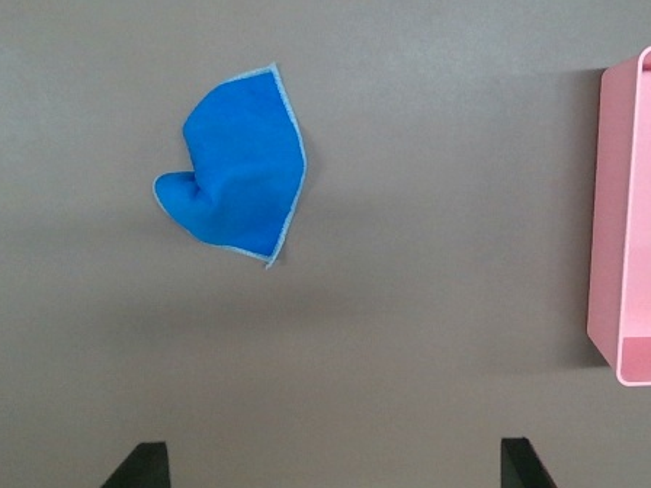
[request] Tell me the distance from the viewpoint to the spot at [2, 372]. [cm]
[reply] about 67.9cm
[request] Quick one: depth of the cloth at pixel [239, 180]? [cm]
[reply] about 54.5cm
[request] Depth of the spot at [407, 366] from the viewer? [cm]
[reply] about 64.7cm
[request] is the spot at [361, 35] further away than 90cm from cam
[reply] no
[request] What's the depth to the spot at [278, 185]? [cm]
[reply] about 58.6cm
[request] what is distance of the spot at [50, 167] to the camera
[cm]
[reply] about 62.5cm
